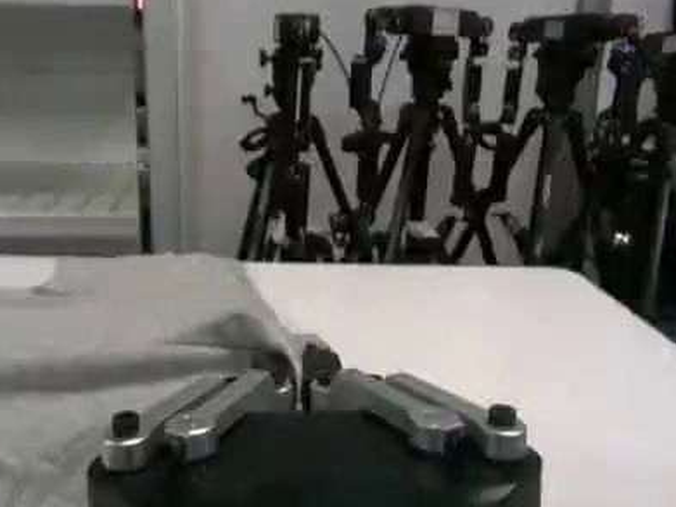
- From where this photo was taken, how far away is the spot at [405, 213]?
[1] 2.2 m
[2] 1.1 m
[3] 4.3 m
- 2
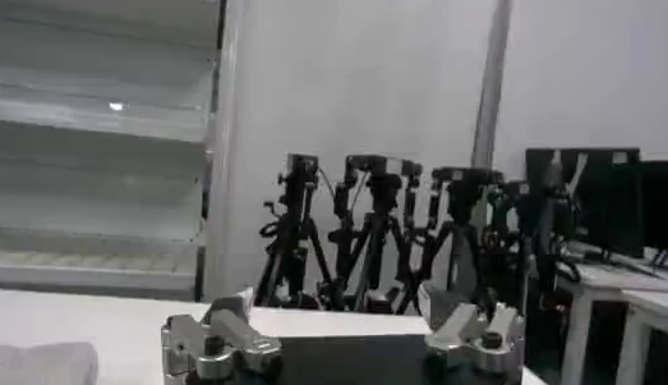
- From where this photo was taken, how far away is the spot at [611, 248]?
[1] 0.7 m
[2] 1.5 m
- 2
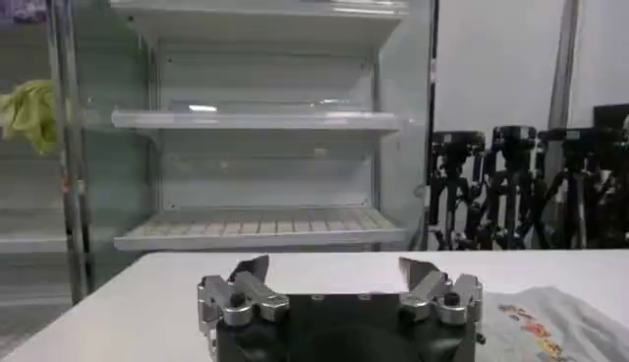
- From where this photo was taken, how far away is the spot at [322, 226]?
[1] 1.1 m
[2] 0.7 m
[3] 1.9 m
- 1
